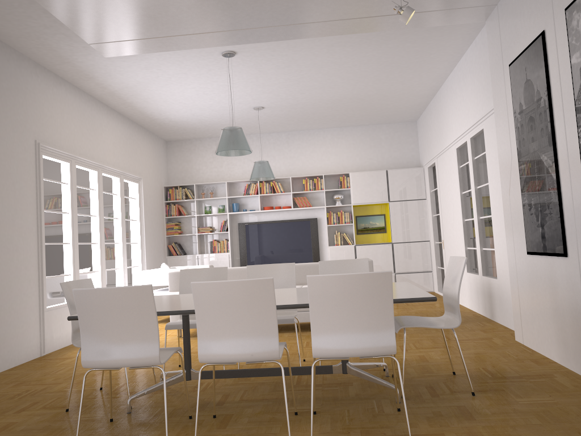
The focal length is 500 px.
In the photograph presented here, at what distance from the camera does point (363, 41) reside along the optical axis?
20.1 ft

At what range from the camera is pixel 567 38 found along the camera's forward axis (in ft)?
11.8

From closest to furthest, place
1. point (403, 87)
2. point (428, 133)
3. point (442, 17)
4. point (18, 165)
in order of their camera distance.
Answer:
point (442, 17)
point (18, 165)
point (403, 87)
point (428, 133)

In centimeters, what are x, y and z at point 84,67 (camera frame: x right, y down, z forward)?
(-261, -177, 637)

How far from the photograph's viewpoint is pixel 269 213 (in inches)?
415

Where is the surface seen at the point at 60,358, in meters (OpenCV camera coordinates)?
(-2.56, 1.68, 5.61)

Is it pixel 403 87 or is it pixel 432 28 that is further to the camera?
pixel 403 87

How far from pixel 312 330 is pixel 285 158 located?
803 centimetres

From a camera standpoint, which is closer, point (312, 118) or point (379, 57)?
point (379, 57)

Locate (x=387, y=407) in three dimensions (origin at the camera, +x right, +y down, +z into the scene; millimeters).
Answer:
(636, 1313, 3306)

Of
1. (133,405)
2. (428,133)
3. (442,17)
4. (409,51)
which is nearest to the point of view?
(133,405)

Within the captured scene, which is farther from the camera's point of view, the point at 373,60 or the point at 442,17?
the point at 373,60

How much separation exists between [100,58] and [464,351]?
17.2ft

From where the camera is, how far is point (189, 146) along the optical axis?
10.9m

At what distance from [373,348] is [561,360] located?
2.18 m

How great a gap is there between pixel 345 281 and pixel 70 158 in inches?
208

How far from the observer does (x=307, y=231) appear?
10388 mm

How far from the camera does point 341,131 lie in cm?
1064

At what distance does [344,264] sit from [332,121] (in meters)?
5.74

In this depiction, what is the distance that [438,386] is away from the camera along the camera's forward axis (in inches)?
145

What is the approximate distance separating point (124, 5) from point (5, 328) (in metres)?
3.47

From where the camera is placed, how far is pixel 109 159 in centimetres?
798

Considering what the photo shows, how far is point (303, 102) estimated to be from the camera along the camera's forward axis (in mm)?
8585
